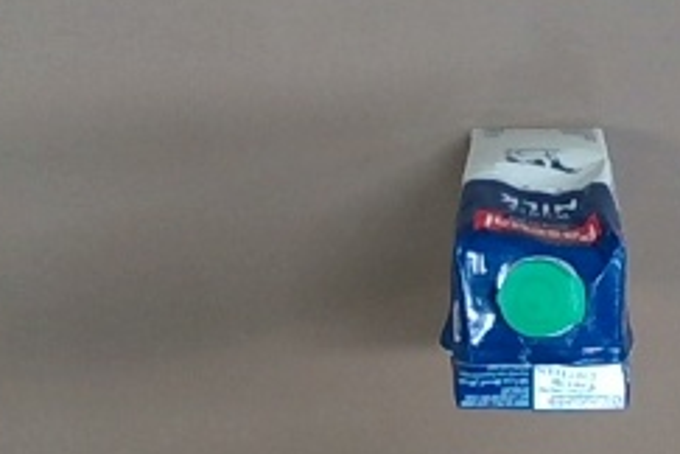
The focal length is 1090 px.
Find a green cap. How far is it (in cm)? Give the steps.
Pixel: (541, 290)
Edges: (499, 298), (586, 298)
Span in the image = 586 - 499 = 87 px
True span: about 3.4 cm
Distance = focal length * true span / span in the image = 1090 * 3.4 / 87 = 42.6 cm
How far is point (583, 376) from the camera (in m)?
0.439
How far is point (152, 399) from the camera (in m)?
0.674
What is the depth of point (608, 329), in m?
0.434
